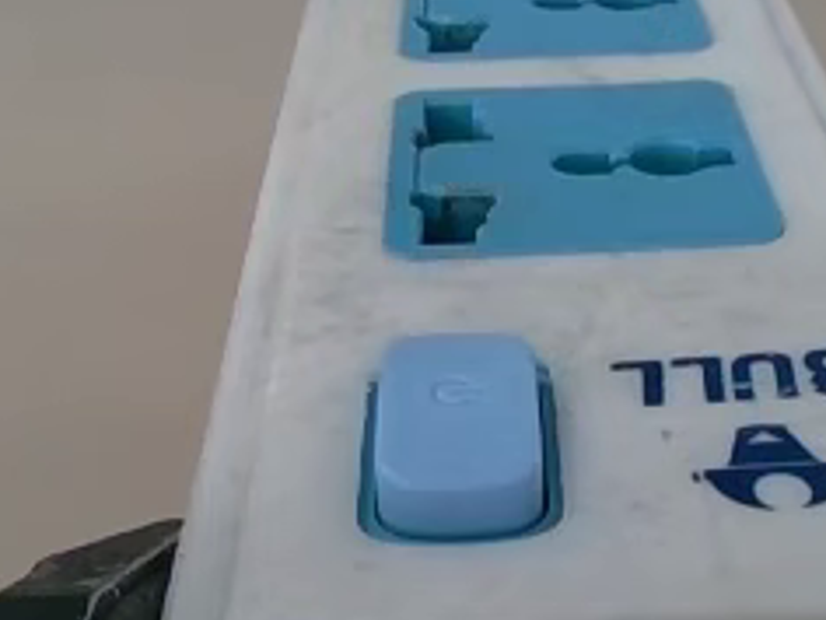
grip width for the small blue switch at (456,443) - 1.1cm
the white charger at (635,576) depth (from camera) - 8.1cm
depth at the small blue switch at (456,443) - 8.6cm
